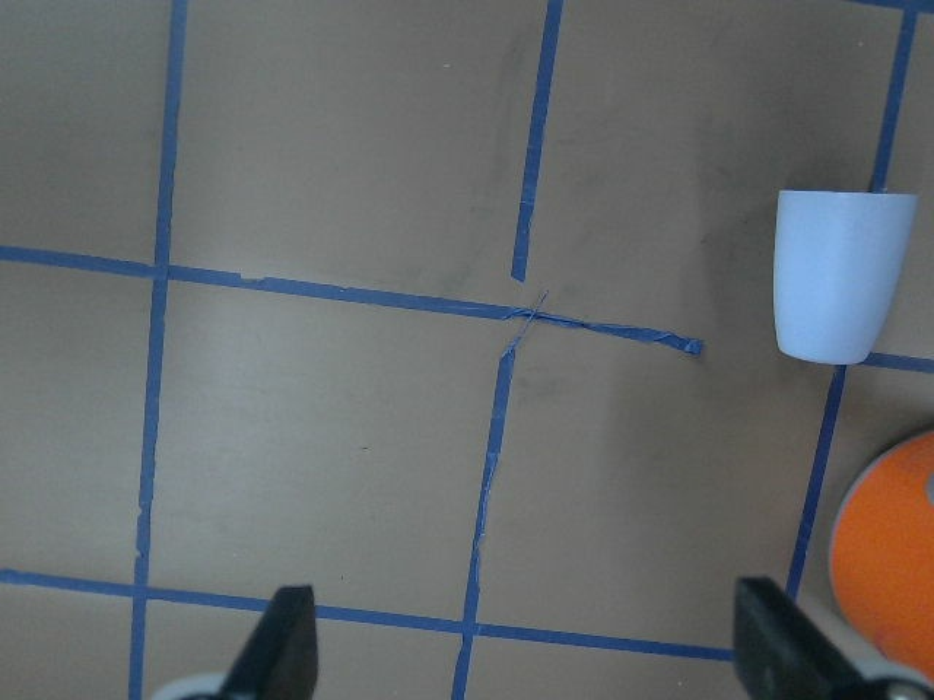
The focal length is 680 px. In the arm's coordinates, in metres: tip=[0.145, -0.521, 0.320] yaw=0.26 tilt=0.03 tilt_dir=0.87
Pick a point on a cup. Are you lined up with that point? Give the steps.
Cup: pixel (841, 241)
Spot straight below the gripper: (479, 394)
Gap right in the image ≈ 0.217 m
Gap up in the image ≈ 0.096 m
Image right, in the arm's axes = (cos(yaw), sin(yaw)) = (cos(0.26), sin(0.26)) = (0.966, 0.257)
Image up, in the arm's axes = (-sin(yaw), cos(yaw)) = (-0.257, 0.966)
Move = gap right × image right + gap up × image up = 0.217 × (0.966, 0.257) + 0.096 × (-0.257, 0.966) = (0.185, 0.149) m
New position = tip + move = (0.145, -0.521) + (0.185, 0.149) = (0.330, -0.372) m
Length of the move = √(0.185² + 0.149²) = 0.238 m
Lined up (within 0.02 m)? 0.238 ≥ 0.02, so no
